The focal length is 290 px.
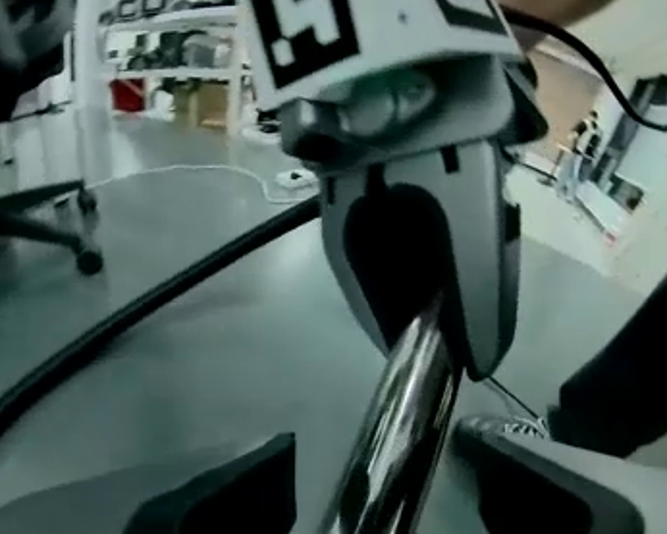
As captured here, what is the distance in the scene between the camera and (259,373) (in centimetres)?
47.2

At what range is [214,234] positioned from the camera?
0.80m

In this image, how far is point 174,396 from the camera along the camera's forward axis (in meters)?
0.42

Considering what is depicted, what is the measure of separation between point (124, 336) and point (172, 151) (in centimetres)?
118.7

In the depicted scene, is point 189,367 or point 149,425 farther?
point 189,367

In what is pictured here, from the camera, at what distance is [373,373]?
493 mm

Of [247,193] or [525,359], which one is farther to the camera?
[247,193]

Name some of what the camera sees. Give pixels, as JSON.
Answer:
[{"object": "wand", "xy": [390, 446]}]

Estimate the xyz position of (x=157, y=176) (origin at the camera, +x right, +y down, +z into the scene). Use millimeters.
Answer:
(-702, -362, 1094)

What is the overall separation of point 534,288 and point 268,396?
0.88m

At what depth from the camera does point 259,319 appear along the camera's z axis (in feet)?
1.87

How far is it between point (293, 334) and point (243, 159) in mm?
1075

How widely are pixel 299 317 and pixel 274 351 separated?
9.8 centimetres

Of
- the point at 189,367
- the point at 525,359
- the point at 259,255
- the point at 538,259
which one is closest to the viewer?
the point at 189,367

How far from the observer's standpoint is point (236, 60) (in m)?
1.55

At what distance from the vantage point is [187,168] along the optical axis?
46.43 inches

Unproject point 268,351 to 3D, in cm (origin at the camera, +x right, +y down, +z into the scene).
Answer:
(-11.8, 14.9, 50.9)

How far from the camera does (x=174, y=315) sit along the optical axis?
1.816ft
